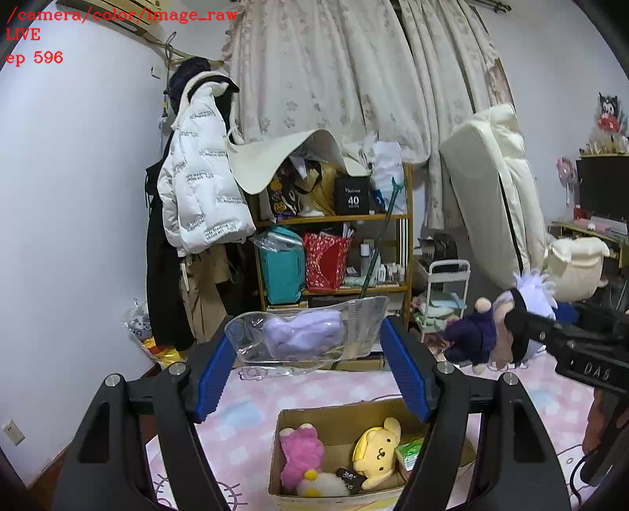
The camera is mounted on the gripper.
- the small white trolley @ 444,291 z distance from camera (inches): 43.4
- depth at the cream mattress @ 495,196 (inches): 25.4
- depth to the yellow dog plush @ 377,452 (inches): 9.7
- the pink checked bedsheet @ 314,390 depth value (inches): 18.6
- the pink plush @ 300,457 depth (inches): 9.2
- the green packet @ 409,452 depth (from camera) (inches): 8.9
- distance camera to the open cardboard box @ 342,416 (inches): 11.6
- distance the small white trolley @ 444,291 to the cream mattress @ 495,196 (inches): 23.7
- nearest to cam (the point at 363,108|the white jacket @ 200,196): white jacket @ 200,196
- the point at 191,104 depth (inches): 31.1
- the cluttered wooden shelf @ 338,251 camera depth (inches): 40.5
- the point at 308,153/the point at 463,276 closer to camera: point at 463,276
